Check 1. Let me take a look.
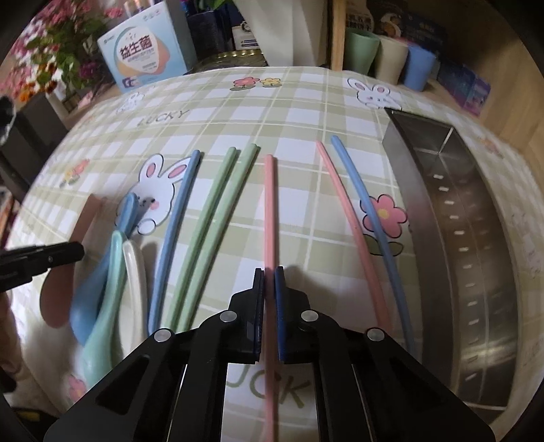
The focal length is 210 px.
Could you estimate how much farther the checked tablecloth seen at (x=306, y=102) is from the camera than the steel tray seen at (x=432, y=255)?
12.6 cm
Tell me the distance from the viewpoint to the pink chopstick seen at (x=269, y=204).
15.4 cm
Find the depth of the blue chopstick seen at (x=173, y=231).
15.1 cm
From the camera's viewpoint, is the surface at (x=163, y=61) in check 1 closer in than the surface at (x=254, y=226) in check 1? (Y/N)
N
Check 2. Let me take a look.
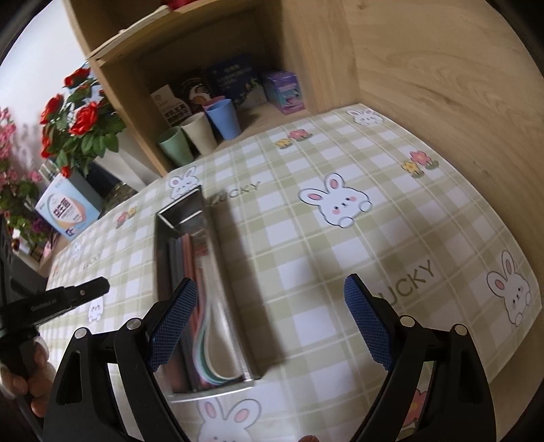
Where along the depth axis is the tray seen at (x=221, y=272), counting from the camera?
22.0 cm
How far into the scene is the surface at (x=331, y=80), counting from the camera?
39.5 cm
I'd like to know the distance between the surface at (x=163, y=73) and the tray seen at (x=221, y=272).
73.2 cm
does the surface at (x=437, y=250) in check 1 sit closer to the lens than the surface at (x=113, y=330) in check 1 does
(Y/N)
Y
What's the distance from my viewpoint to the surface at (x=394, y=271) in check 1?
12.1 cm
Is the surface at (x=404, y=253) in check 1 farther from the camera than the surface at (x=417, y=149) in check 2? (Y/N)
N
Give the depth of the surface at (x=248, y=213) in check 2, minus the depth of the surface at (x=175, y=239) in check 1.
15.8 cm
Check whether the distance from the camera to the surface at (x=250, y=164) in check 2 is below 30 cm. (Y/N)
N
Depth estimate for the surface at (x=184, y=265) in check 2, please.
27.7 cm
